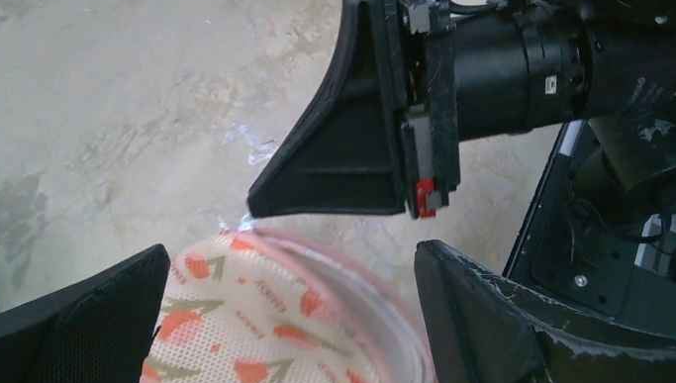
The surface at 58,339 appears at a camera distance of 80 millimetres.
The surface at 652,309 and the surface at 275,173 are 322 millimetres apart.
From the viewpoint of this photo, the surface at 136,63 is 468 millimetres away.
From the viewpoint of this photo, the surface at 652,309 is 341 millimetres away.
